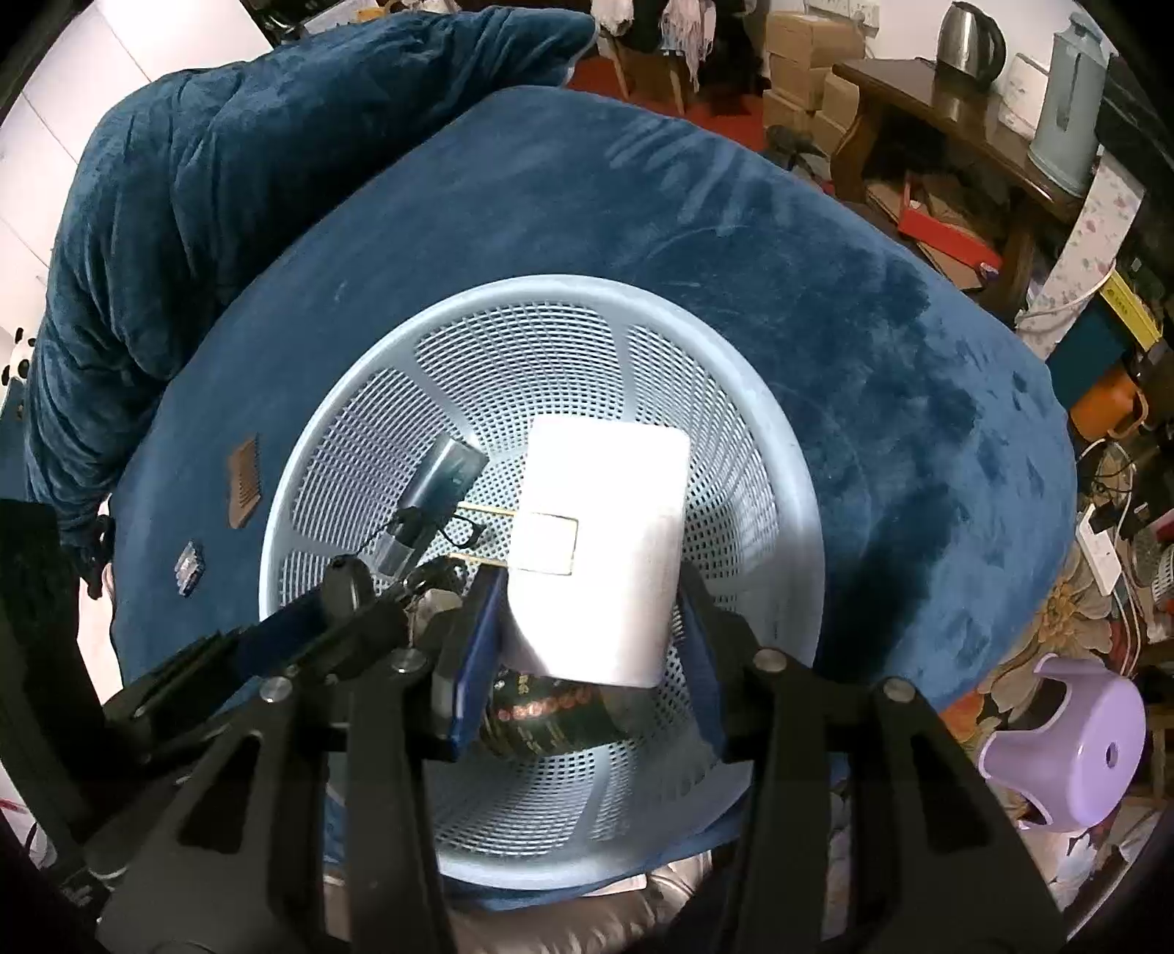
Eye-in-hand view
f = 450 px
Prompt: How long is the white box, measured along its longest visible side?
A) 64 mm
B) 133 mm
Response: A

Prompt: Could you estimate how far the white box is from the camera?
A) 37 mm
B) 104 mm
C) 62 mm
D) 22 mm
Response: B

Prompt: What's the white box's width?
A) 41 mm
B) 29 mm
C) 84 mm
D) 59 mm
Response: A

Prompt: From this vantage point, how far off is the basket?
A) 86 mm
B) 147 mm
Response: B

